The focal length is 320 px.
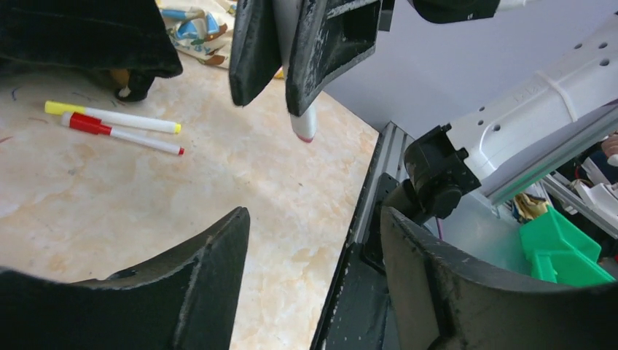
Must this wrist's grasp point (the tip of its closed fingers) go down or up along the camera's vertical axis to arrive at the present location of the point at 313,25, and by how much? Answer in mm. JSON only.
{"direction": "up", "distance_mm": 65}

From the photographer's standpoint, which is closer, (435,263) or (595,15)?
(435,263)

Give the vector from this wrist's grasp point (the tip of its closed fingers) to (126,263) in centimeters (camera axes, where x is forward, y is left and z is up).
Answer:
(10.2, 15.1, -5.2)

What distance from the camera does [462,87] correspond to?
633 millimetres

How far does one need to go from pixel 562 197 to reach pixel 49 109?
1368 mm

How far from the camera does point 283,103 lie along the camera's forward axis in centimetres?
52.9

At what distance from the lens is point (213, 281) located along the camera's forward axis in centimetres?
9.8

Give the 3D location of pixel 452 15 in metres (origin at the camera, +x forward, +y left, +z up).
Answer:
(0.218, -0.097, 0.111)

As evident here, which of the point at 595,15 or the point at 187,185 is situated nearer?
the point at 187,185

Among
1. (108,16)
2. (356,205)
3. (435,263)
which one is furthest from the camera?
(356,205)

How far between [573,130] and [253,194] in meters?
0.633

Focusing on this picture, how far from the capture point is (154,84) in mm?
397

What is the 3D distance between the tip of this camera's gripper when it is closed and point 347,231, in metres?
0.274

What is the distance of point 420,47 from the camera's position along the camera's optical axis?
61.8 centimetres

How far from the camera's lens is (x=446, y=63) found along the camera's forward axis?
24.37 inches

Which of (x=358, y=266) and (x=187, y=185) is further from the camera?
(x=358, y=266)

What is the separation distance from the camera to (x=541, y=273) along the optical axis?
0.545 meters

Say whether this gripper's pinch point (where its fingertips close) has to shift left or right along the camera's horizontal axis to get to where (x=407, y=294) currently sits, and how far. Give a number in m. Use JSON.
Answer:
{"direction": "right", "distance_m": 0.031}

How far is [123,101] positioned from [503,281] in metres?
0.396

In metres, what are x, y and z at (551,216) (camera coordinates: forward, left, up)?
(0.631, -0.481, -0.085)

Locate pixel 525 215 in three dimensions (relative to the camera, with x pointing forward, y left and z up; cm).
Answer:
(72.0, -48.8, -9.3)

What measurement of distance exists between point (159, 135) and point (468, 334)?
36.0 centimetres

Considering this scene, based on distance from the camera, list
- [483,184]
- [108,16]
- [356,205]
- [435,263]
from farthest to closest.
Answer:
1. [483,184]
2. [356,205]
3. [108,16]
4. [435,263]

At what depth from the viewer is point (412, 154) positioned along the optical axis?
0.397 meters

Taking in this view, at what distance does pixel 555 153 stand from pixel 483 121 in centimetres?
41.0

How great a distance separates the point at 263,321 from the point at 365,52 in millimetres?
240

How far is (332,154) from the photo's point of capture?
0.511 m
